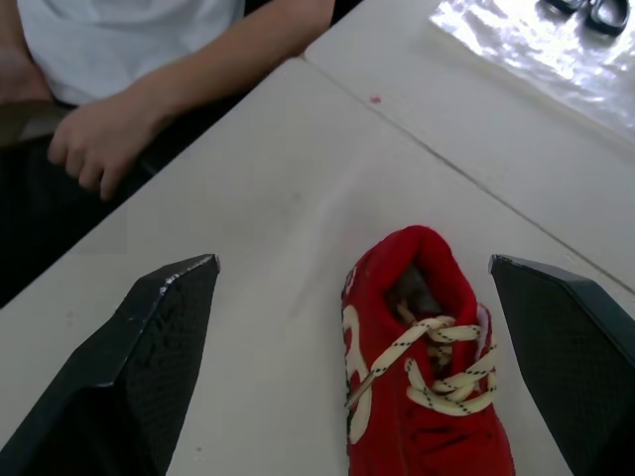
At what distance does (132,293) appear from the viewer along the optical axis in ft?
0.235

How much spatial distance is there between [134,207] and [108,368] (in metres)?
0.207

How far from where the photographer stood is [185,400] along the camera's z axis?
75 mm

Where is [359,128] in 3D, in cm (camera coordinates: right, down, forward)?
(2.8, -7.8, 27.6)

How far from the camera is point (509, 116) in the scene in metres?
0.296

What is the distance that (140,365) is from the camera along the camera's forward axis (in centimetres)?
6.1

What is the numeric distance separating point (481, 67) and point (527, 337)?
0.293 m

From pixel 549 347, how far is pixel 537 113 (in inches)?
11.10

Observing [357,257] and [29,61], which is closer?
[357,257]

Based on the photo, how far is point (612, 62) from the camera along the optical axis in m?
0.326

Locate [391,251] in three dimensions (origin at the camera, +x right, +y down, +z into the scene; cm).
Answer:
(3.7, 0.6, 20.3)

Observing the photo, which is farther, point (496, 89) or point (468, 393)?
point (496, 89)

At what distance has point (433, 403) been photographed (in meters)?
0.154

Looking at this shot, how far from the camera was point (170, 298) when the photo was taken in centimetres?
7.2

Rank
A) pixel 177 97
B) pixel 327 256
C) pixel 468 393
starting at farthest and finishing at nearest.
pixel 177 97, pixel 327 256, pixel 468 393

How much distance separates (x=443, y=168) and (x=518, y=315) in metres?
0.194

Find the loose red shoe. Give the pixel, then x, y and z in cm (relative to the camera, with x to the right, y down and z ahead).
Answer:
(423, 398), at (4.1, 6.4, 15.6)

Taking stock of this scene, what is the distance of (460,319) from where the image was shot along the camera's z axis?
0.170m
